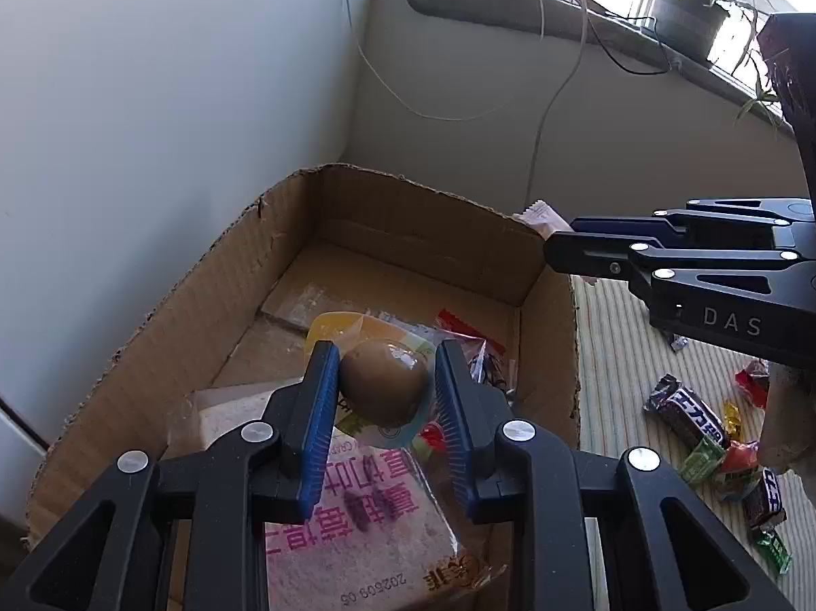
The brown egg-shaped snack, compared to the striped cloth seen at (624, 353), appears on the left side in the image.
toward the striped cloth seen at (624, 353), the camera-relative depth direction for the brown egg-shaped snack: farther
